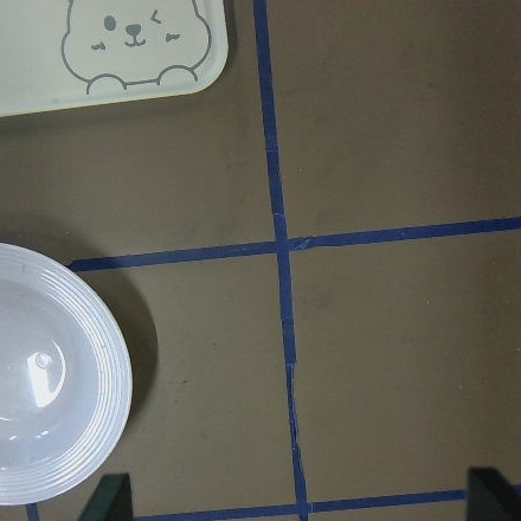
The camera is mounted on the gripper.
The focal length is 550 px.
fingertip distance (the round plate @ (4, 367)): 38.6 cm
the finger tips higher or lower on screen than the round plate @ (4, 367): lower
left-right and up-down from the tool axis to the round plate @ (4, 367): 22.8 cm to the left, 4.8 cm down
